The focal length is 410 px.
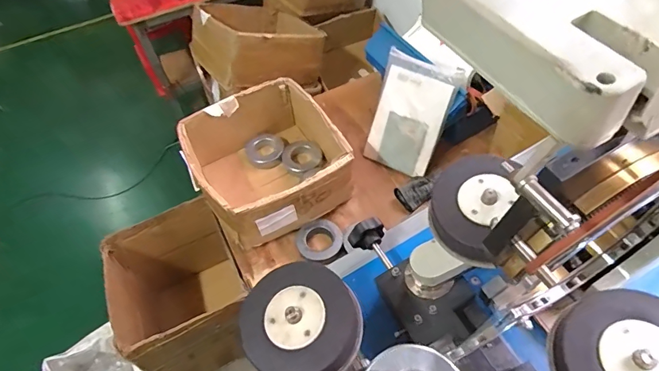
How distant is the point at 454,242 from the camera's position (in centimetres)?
49.3

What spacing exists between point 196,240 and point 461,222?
2.822ft

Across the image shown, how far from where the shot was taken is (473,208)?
1.618ft

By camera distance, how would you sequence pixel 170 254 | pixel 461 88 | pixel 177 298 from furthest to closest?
1. pixel 177 298
2. pixel 170 254
3. pixel 461 88

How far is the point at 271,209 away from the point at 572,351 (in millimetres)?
601

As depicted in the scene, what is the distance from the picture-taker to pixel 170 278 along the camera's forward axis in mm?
1284

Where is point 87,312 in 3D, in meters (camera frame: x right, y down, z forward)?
(-1.032, 0.540, 1.753)

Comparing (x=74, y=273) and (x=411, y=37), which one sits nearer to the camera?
(x=411, y=37)

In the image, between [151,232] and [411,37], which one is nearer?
[151,232]

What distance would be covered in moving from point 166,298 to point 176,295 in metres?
0.029

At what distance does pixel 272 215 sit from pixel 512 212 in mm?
596

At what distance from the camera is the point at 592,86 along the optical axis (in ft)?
0.456

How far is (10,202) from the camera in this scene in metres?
1.915

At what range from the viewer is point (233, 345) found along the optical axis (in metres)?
1.067

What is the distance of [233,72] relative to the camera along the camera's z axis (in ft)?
3.947

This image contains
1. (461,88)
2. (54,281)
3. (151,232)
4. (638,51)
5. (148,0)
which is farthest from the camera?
(54,281)

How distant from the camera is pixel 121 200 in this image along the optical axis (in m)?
1.920

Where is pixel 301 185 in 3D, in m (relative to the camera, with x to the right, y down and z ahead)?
(-0.060, -0.001, 0.869)

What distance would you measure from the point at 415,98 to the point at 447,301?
55.9 cm

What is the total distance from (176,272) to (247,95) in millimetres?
618

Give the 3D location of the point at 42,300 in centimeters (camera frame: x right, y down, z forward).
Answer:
(-121.8, 48.9, 174.6)

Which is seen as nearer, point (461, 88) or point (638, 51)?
point (638, 51)

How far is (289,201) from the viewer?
0.876 metres
